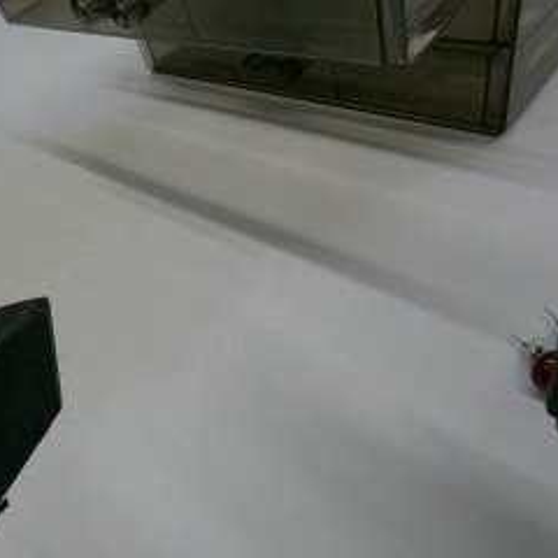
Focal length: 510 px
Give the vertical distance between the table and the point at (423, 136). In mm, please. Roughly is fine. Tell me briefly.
It's 0 mm up.
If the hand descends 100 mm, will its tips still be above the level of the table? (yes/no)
No
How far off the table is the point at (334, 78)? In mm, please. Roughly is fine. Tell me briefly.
It's 15 mm up.
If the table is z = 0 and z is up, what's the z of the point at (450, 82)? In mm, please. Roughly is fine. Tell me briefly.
Its height is 22 mm.
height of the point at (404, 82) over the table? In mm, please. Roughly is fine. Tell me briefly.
It's 19 mm up.
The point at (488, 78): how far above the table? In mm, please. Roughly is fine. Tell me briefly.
Its height is 26 mm.
